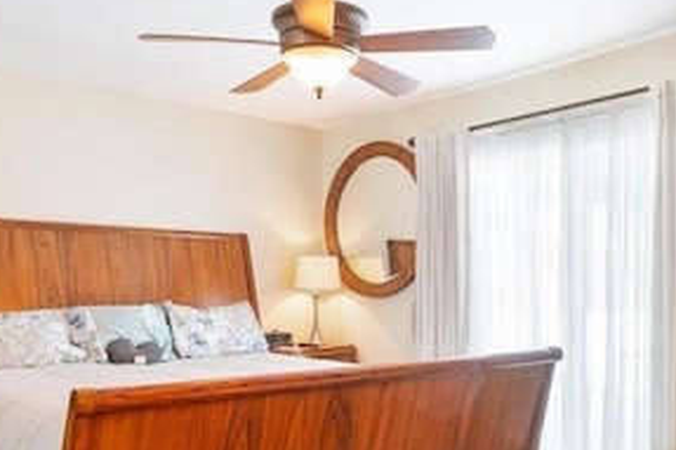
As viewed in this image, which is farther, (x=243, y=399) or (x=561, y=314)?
(x=561, y=314)

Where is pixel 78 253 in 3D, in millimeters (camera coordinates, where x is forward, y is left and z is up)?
(4400, 1601, -191)

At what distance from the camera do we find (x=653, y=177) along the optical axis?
3.55 m

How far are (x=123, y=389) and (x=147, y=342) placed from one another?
2369 mm

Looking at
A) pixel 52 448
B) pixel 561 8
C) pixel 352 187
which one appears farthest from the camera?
pixel 352 187

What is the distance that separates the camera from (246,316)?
15.5 feet

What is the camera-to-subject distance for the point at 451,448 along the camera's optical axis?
2765mm

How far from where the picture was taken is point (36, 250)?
4.24m

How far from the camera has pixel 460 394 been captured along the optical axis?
2720 mm

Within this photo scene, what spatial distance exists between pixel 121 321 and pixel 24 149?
3.94ft

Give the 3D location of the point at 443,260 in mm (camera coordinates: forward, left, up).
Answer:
(4582, -701, -245)

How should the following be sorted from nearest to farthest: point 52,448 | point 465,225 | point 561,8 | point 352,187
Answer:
point 52,448, point 561,8, point 465,225, point 352,187

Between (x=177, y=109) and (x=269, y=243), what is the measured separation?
46.7 inches

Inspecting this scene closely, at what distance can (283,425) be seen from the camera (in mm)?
2191

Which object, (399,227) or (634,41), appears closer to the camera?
(634,41)

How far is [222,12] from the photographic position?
3468 mm

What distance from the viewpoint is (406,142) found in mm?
5053

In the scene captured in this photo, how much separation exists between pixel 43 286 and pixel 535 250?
9.60ft

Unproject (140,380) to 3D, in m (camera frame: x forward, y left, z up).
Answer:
(3.23, 0.92, -0.73)

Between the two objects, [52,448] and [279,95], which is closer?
[52,448]

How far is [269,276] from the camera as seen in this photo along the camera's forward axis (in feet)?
17.9

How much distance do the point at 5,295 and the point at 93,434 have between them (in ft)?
8.56

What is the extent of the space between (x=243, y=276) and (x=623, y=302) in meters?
2.64
